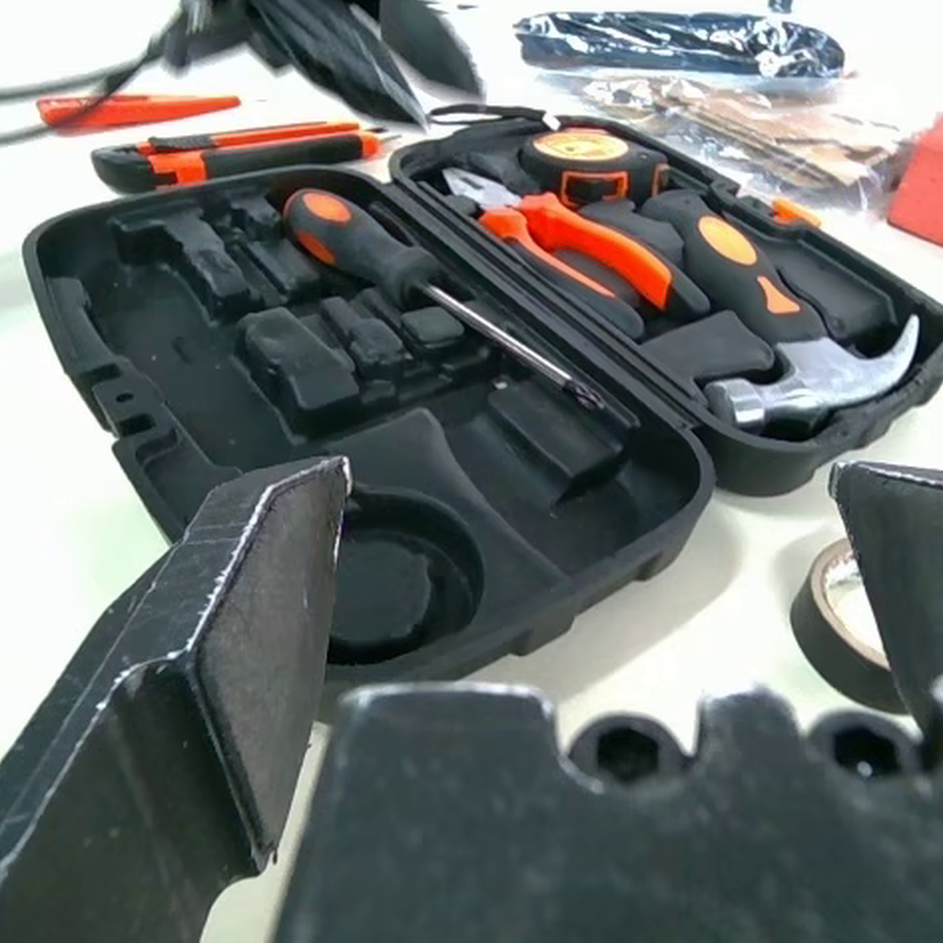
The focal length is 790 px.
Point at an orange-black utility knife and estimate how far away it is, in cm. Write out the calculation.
Position in the image: (240, 150)
Endpoints: (98, 173), (374, 132)
Size in pixels = sqrt((374 - 98)**2 + (173 - 132)**2) = 279 px
True size ~ 13.9 cm
Distance = focal length * true size / size in pixels = 790 * 13.9 / 279 = 39.4 cm
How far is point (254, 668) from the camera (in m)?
0.066
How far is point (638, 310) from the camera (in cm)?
30.8
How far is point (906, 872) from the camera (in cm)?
4.0
